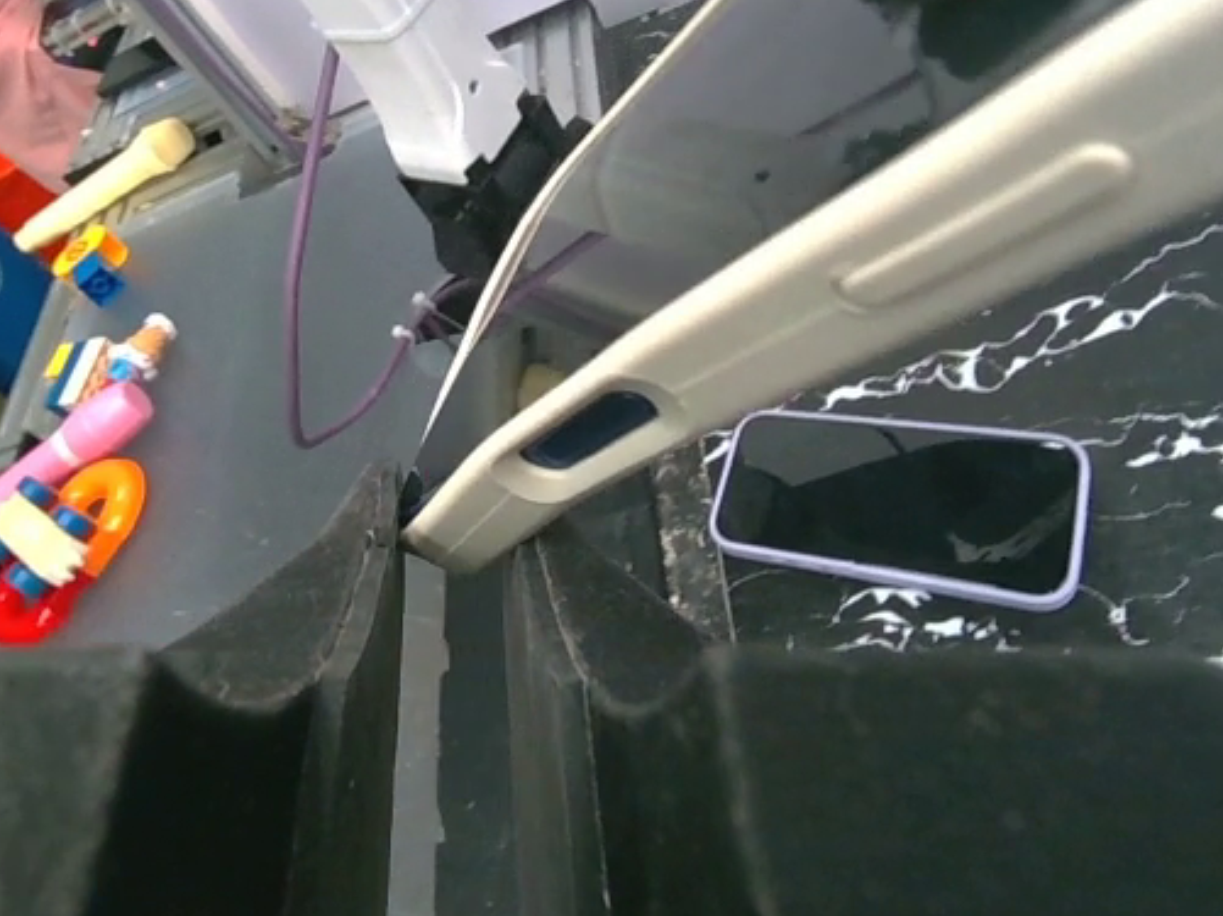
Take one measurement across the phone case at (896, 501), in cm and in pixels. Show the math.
True size ≈ 15.4 cm
Edge pixels: (720, 476), (1085, 528)
Size in the image = √((1085 - 720)² + (528 - 476)²) = 369 px
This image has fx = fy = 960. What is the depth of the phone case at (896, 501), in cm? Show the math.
Distance = focal length × true size / size in the image = 960 × 15.4 / 369 = 40.1 cm
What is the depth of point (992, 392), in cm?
43.7
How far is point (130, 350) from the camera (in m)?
0.754
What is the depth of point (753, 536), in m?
0.448
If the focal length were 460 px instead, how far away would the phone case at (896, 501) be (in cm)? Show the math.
Distance = focal length × true size / size in the image = 460 × 15.4 / 369 = 19.2 cm
